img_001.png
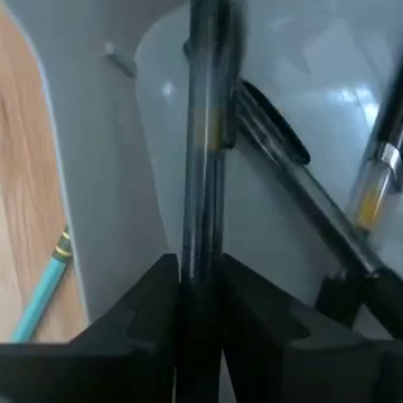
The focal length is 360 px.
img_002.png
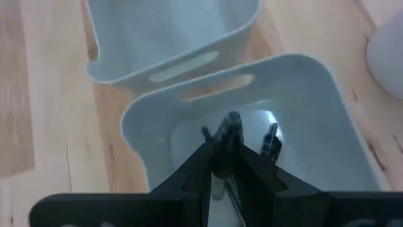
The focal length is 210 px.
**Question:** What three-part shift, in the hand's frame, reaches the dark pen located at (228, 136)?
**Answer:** Right by 0.0 cm, then up by 1.7 cm, then back by 1.9 cm

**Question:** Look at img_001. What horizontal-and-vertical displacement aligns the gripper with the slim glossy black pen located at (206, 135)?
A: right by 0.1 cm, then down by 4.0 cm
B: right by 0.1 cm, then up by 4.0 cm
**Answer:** B

